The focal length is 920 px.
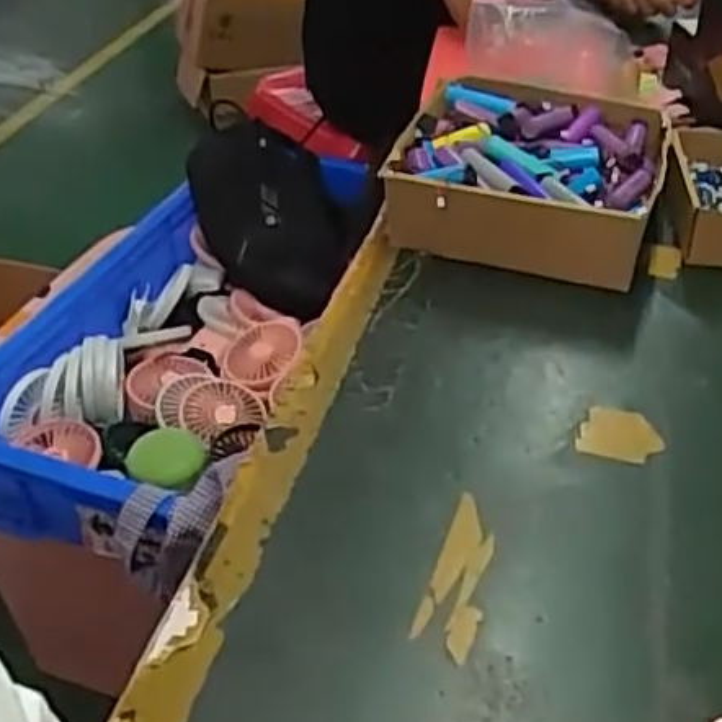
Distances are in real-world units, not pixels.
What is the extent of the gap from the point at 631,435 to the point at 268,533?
0.774 feet

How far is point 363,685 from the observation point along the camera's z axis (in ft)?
1.531

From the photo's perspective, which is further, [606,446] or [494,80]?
[494,80]

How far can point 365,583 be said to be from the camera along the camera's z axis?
507 mm

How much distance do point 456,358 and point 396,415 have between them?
7.5 centimetres

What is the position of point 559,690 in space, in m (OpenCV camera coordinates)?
(0.098, 0.161, 0.457)

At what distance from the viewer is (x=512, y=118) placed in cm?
77.1

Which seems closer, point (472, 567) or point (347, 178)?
point (472, 567)

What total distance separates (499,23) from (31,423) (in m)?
0.583

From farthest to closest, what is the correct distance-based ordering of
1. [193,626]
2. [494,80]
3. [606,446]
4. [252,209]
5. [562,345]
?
[252,209] → [494,80] → [562,345] → [606,446] → [193,626]

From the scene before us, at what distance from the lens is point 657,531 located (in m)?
0.536

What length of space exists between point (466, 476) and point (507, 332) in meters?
0.151

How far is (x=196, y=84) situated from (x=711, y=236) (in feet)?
5.545

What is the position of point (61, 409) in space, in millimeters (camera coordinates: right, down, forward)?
(-292, 45, 949)

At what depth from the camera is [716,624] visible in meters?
0.486

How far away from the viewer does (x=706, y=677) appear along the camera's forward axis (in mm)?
462

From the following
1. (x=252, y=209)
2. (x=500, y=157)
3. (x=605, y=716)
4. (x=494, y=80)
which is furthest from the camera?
(x=252, y=209)

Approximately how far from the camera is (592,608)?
491 millimetres

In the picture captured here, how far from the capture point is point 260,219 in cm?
113.3

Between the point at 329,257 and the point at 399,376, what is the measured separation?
52.2 centimetres

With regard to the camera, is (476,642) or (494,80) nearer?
(476,642)

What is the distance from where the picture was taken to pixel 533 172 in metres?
0.726

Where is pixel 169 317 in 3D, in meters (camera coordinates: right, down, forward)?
(-0.217, -0.051, 1.082)
